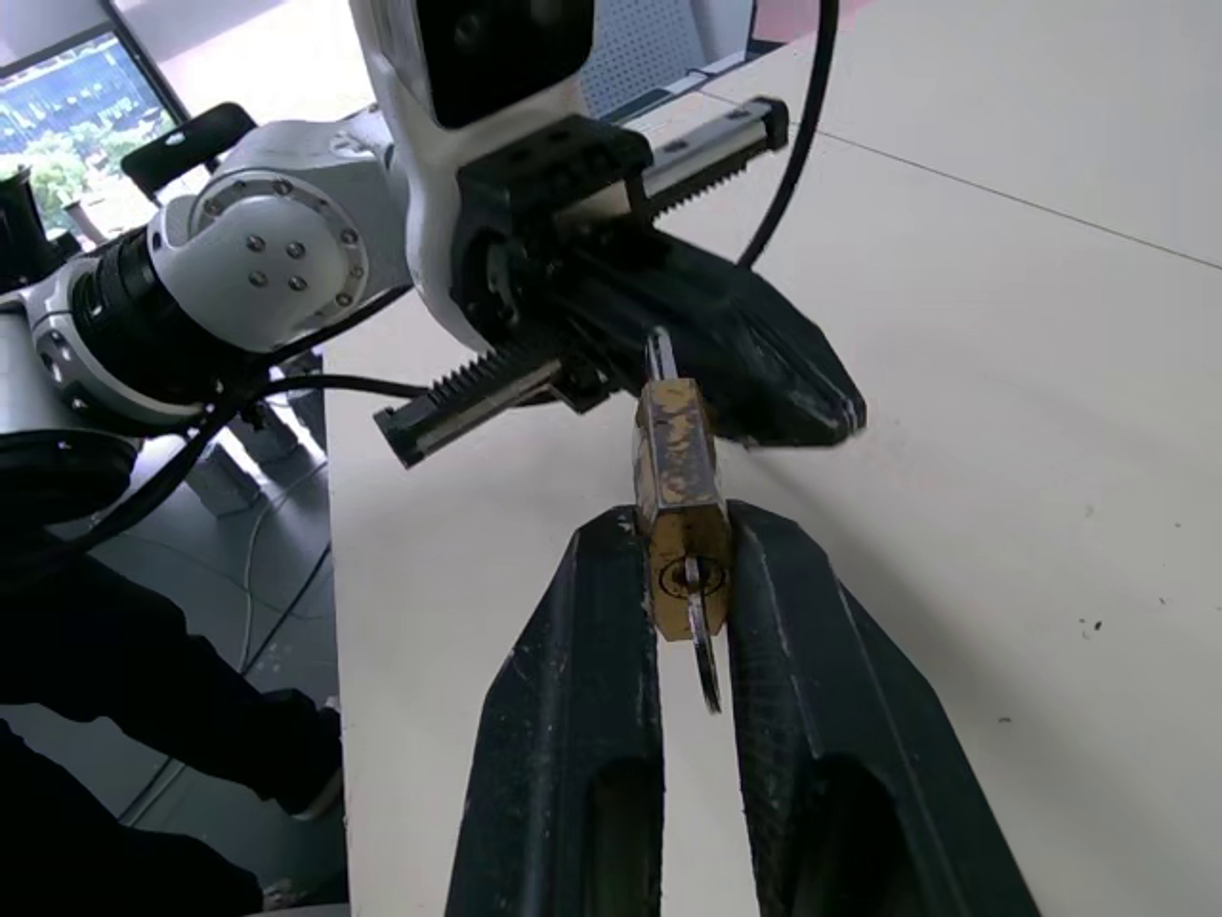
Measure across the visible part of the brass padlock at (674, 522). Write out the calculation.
Physical size ~ 1.0 cm
Endpoints: (640, 526), (725, 517)
Size in pixels = sqrt((725 - 640)**2 + (526 - 517)**2) = 85 px
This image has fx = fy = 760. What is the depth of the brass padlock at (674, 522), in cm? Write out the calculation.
Distance from the camera = focal length * physical size / size in pixels = 760 * 1.0 / 85 = 8.9 cm
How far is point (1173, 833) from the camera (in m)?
0.169
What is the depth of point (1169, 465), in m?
0.235
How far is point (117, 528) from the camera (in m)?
0.265
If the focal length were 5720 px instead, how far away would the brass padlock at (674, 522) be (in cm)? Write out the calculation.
Distance from the camera = focal length * physical size / size in pixels = 5720 * 1.0 / 85 = 67.3 cm
